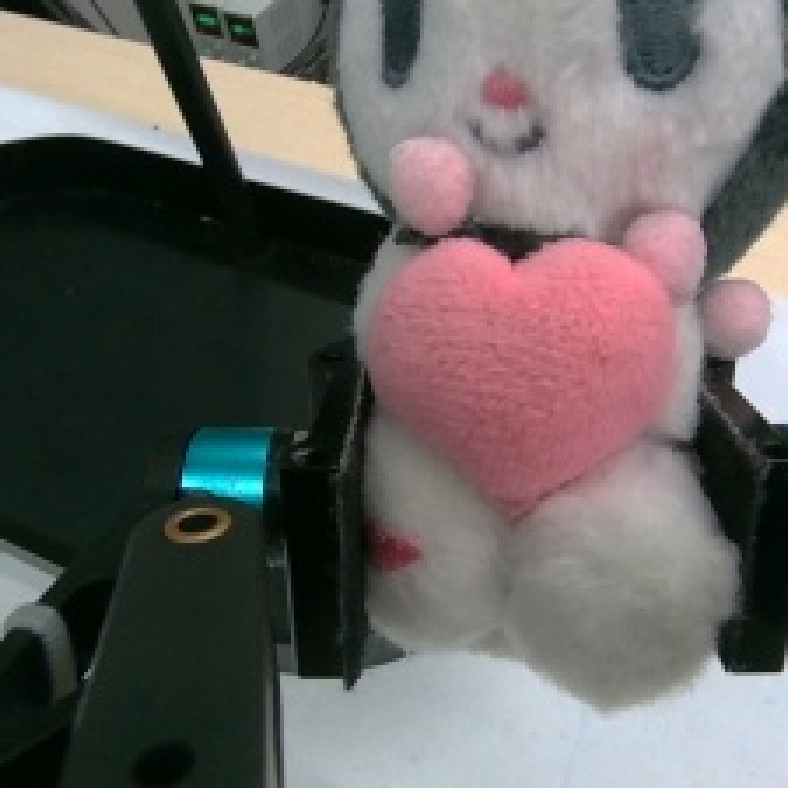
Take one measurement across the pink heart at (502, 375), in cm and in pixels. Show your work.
Real span ≈ 2.7 cm
Opposite edges: (437, 453), (611, 247)
Apparent span = sqrt((611 - 437)^2 + (453 - 247)^2) = 270 px
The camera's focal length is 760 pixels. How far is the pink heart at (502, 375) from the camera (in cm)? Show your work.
Depth = focal length * real span / apparent span = 760 * 2.7 / 270 = 7.6 cm
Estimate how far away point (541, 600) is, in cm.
7.5
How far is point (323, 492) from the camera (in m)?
0.078
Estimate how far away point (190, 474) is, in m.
0.081
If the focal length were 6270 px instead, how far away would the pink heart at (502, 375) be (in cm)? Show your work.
Depth = focal length * real span / apparent span = 6270 * 2.7 / 270 = 62.7 cm
